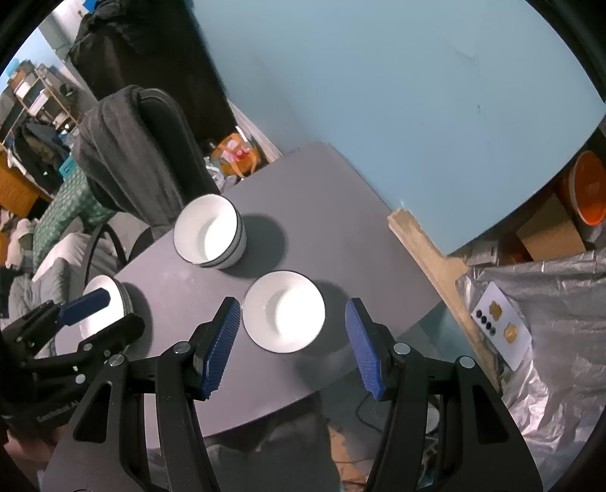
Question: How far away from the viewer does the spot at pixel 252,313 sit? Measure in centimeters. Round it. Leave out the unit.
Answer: 30

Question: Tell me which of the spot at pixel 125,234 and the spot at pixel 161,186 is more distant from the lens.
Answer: spot at pixel 125,234

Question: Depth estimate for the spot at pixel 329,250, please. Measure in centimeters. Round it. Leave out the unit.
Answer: 35

